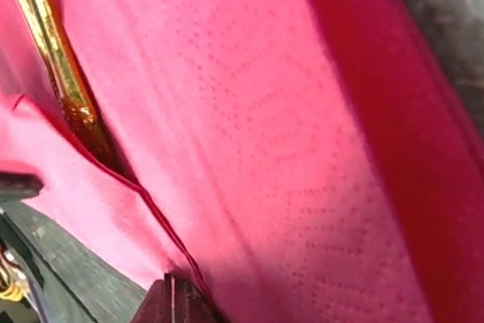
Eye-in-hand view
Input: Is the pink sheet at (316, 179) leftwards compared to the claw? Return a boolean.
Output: false
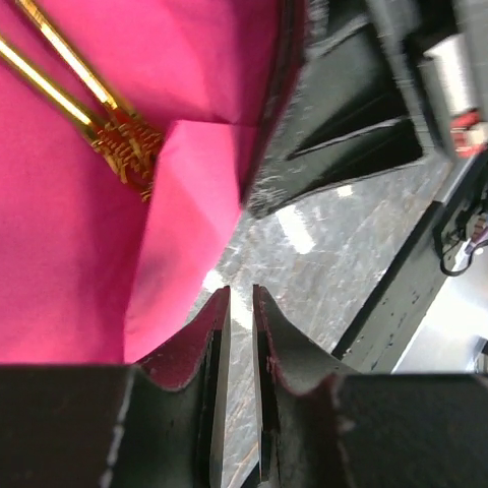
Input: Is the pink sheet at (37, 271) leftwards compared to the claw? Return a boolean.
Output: true
